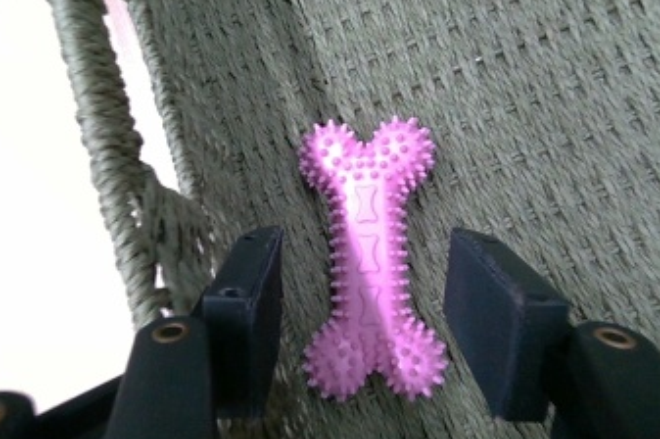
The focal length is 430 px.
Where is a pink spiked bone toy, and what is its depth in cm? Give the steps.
Pixel: (371, 340)
Edge pixels: (369, 144), (375, 370)
Size in pixels = sqrt((375 - 369)**2 + (370 - 144)**2) = 226 px
Actual size ~ 9.2 cm
Depth = focal length * actual size / size in pixels = 430 * 9.2 / 226 = 17.5 cm
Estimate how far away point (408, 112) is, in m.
0.206
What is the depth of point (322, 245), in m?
0.204
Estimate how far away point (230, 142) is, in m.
0.214
